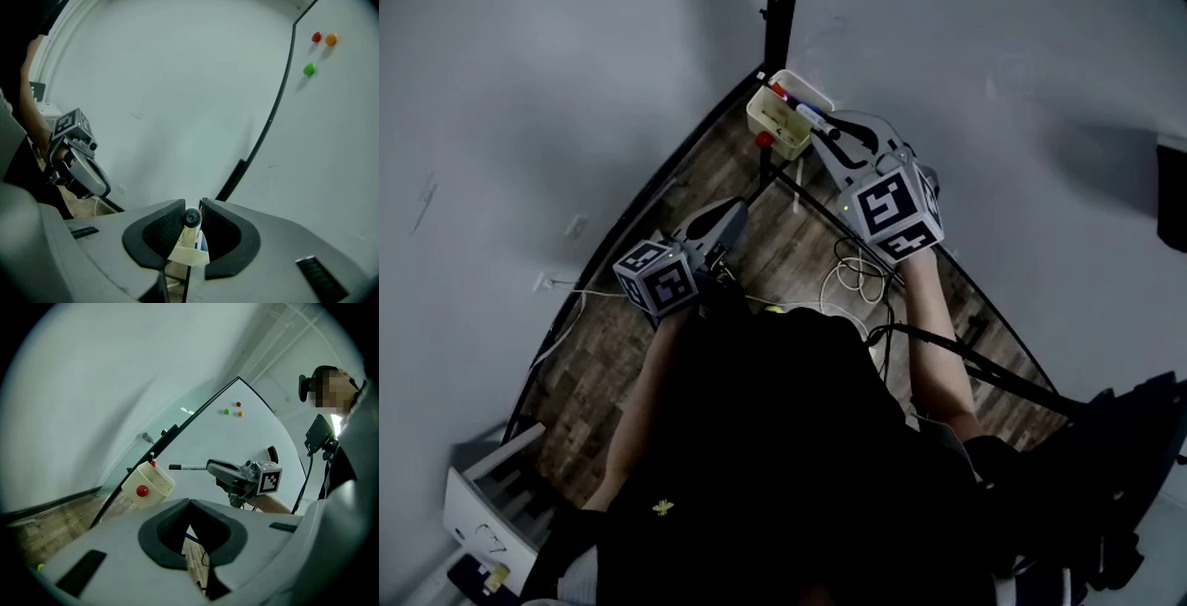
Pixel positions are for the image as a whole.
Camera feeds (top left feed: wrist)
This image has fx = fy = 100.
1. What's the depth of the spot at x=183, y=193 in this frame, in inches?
Estimated at 30.0 in.
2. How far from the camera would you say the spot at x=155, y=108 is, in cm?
About 66.3 cm.
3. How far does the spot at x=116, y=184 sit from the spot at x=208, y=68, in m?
I get 1.227 m.
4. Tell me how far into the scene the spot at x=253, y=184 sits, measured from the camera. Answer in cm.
Close to 17.2 cm.
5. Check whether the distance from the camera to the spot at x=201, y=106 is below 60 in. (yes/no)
Yes
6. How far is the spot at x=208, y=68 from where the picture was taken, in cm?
Maybe 55.7 cm.
